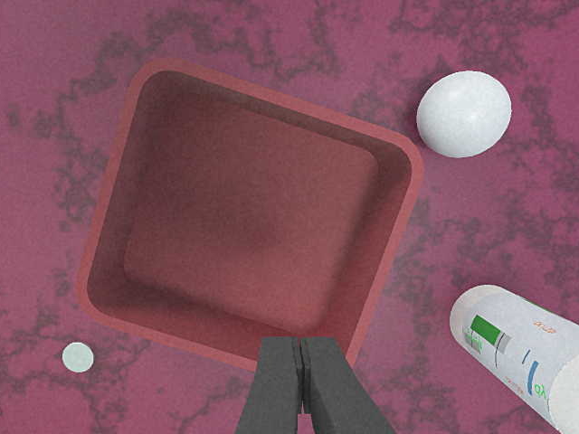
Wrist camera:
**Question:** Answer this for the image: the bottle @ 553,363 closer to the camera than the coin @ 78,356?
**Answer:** Yes

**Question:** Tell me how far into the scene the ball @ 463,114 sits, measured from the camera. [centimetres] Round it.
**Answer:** 19 cm

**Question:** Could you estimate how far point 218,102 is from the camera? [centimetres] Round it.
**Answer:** 21 cm

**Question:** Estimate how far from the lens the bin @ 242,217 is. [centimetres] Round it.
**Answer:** 22 cm

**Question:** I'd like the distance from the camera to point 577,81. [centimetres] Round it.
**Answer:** 23 cm

